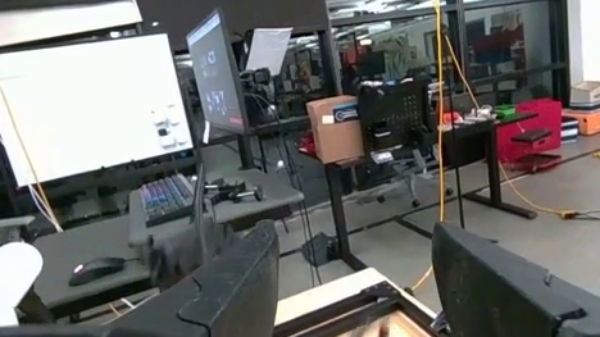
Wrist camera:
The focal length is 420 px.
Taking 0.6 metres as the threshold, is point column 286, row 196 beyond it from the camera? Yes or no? Yes.
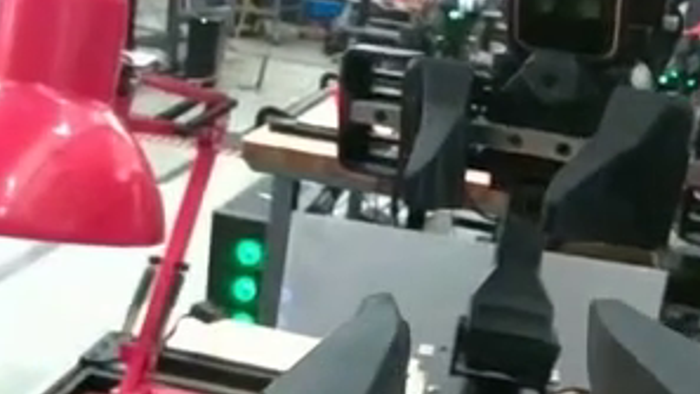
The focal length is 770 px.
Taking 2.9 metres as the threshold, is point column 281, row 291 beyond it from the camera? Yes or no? No.
